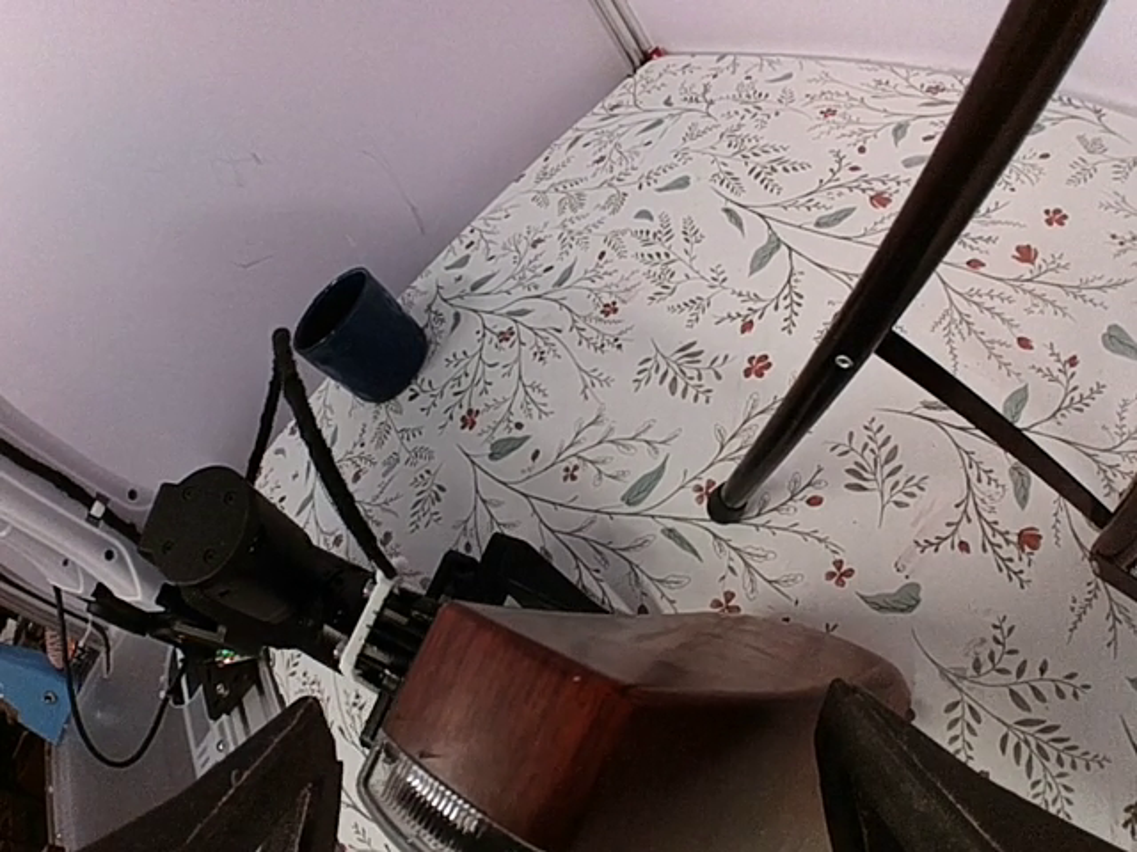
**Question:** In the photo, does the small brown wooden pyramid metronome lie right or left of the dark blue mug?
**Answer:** right

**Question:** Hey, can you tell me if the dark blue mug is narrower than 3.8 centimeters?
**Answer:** no

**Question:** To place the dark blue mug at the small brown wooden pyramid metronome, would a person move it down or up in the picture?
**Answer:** down

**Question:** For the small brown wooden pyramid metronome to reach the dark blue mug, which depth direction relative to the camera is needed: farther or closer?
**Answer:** farther

